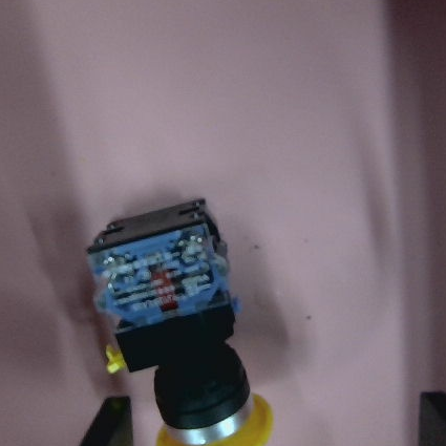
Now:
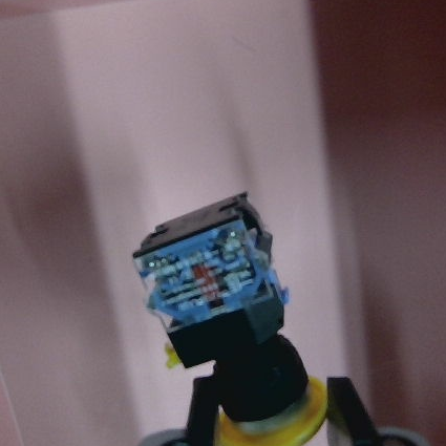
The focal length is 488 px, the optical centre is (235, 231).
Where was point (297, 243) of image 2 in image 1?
[340, 152]
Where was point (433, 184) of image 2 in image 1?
out of view
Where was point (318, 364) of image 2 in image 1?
[363, 316]
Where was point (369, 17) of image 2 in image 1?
out of view
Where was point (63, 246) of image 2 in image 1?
[15, 156]
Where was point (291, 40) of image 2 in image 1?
out of view
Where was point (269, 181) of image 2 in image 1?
[302, 60]
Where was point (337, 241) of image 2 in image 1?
[394, 149]
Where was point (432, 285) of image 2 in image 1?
out of view
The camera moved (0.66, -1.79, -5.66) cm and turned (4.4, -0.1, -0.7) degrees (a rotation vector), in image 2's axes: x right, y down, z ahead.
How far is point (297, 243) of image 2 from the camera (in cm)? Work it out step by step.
In image 1: (340, 152)
Lens distortion: small
Corrected for the turn = (340, 152) rotated by (-4.4, 0.1, 0.7) degrees = (341, 191)
Shift in y = 191 − 243 = -52 px
Pixels from centre = 191 − 231 = -40 px
Depth = (focal length × move down − pixels from centre × move ahead) ÷ shift = (488 × (-1.79) − (-40) × (-5.66)) ÷ (-52) = (-873.52 − 226.4) ÷ (-52) = -1099.92 ÷ (-52) = 21.2 cm
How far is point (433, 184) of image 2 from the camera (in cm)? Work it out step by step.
In image 1: out of view, so can't triangulate
Depth ≈ 20.9 cm
